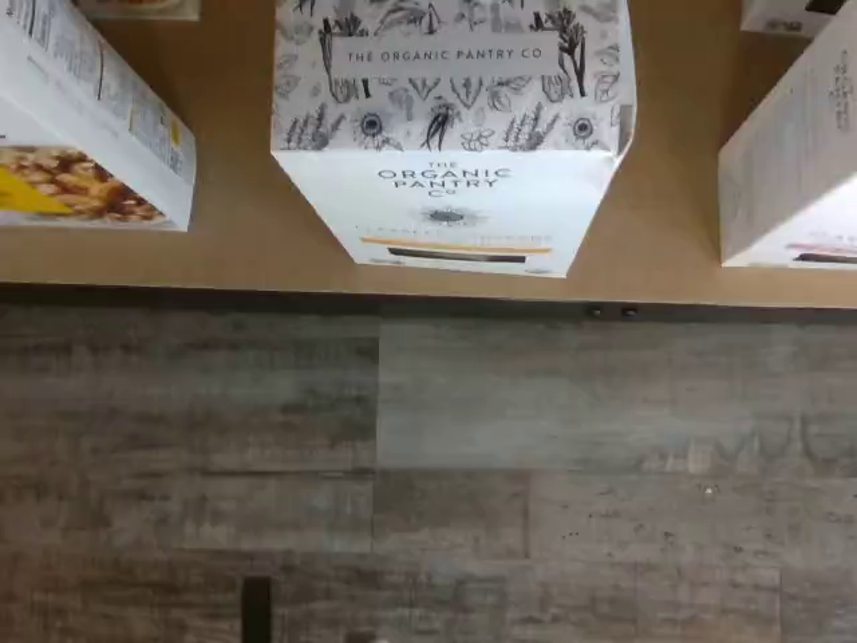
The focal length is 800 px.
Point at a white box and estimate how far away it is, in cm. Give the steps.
Position in the image: (453, 134)
Opposite edges: (272, 138), (630, 138)
Size in the image = 630 - 272 = 358 px
True size ≈ 12.1 cm
Depth = focal length * true size / size in the image = 800 * 12.1 / 358 = 27.0 cm
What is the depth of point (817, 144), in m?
0.312
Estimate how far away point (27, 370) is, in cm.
53.7
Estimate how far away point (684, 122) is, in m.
0.458
